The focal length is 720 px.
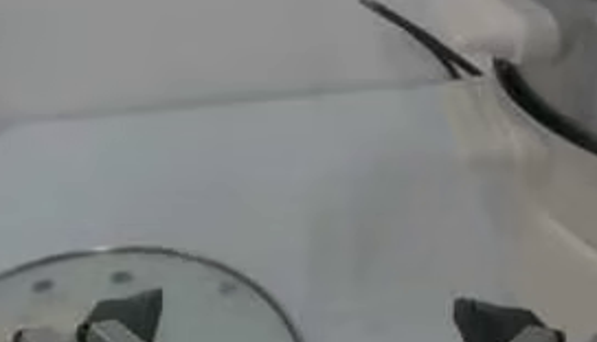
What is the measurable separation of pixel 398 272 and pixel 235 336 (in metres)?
0.119

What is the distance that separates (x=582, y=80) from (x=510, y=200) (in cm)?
10.0

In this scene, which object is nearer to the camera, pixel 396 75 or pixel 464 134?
pixel 464 134

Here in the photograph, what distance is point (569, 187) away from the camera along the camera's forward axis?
0.340m

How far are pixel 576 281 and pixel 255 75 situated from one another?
42.4 cm

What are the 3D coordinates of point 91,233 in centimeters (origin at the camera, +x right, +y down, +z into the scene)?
(-16.1, 4.8, 55.9)

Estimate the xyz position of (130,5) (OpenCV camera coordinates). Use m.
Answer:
(-0.159, -0.156, 0.671)

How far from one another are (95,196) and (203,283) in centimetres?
15.8

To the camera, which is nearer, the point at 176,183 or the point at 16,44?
the point at 176,183

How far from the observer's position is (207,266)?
51.1cm

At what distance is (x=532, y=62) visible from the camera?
337 mm

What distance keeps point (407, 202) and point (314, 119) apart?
16.0 cm

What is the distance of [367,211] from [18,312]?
0.259 metres

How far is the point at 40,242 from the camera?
55.2 centimetres

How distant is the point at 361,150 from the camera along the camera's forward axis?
635mm

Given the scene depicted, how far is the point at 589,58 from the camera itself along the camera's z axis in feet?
0.985

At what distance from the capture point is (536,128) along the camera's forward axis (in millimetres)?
341

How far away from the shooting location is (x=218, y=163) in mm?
631

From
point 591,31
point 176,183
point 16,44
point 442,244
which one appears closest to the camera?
point 591,31

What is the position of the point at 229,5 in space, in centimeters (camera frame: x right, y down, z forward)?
(-6.6, -15.7, 67.8)

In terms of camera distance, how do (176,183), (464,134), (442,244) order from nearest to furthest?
(464,134) → (442,244) → (176,183)

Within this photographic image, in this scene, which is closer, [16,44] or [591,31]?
[591,31]

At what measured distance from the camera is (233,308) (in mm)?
475
